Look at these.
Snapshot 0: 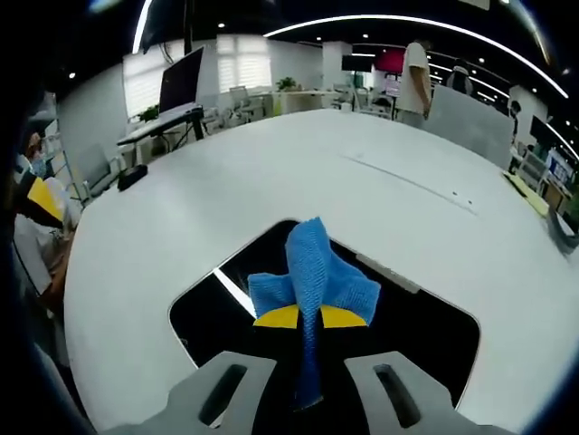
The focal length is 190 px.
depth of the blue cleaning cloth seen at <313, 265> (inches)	4.7
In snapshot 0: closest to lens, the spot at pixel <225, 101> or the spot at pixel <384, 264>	spot at pixel <384, 264>
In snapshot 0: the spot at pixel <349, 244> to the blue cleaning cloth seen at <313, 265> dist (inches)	2.9
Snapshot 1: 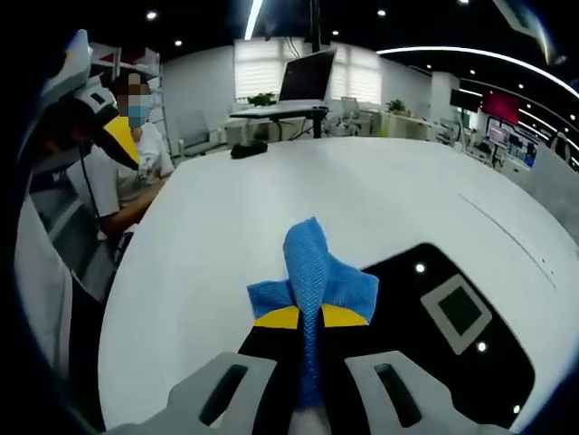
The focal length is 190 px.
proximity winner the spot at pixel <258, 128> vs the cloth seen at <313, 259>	cloth seen at <313, 259>
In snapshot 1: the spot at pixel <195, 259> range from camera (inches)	6.9
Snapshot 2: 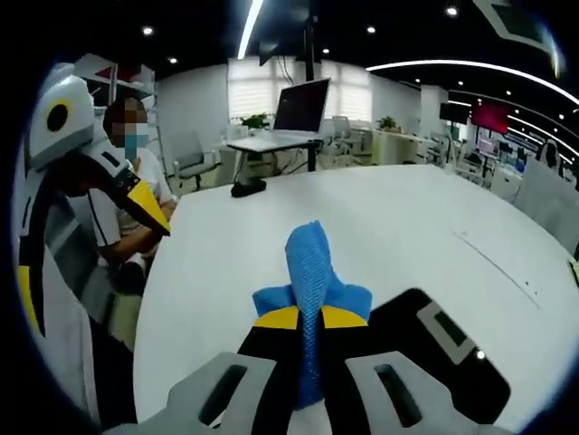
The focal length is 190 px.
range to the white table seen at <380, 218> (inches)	14.5
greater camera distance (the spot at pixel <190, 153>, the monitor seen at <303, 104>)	spot at pixel <190, 153>
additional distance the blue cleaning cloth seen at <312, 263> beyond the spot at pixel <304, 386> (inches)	2.2
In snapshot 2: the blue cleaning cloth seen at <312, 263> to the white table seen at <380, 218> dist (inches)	11.4
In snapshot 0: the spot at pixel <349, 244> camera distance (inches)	7.1
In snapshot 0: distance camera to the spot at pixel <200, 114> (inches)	24.1
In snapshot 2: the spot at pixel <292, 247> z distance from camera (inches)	5.4
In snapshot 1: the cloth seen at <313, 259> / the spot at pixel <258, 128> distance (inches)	140.4
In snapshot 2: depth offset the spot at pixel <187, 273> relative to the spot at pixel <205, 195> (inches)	-10.4
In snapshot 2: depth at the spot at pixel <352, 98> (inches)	165.9
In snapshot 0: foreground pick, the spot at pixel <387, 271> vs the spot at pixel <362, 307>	spot at pixel <362, 307>
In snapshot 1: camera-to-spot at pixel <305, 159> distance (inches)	16.3
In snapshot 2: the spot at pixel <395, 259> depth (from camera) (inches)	10.4
